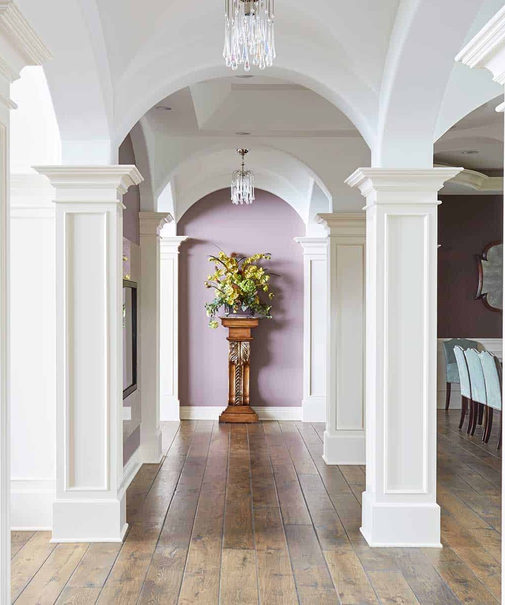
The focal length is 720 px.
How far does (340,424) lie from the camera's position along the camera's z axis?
6.53 m

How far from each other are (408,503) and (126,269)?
2953mm

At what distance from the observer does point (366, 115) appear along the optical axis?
428cm

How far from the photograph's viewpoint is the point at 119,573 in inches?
146

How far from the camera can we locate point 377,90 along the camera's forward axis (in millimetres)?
4219

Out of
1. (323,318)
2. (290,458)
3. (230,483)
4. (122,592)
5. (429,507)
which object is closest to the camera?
(122,592)

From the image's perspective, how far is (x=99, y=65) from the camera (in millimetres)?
3780

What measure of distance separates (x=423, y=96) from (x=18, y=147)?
96.9 inches

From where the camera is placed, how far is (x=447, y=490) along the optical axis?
5454mm

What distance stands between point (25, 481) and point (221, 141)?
3520mm

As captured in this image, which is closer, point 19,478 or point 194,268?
point 19,478

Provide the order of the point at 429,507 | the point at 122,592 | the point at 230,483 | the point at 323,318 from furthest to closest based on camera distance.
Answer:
1. the point at 323,318
2. the point at 230,483
3. the point at 429,507
4. the point at 122,592

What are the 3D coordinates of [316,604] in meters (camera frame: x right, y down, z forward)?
(0.30, 1.40, 3.32)

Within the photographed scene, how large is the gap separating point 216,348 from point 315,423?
1.67 m

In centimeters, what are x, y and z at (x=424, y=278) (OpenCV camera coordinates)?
(101, -14, 418)

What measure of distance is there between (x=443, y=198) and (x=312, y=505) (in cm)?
596

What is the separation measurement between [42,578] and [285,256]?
21.3 feet

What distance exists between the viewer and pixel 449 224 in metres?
9.76

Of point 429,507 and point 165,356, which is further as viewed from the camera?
point 165,356

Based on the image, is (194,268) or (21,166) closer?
(21,166)

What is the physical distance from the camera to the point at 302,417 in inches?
360

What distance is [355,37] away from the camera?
4.03 metres

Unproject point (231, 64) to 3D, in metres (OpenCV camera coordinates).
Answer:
(-0.10, -1.09, 3.29)
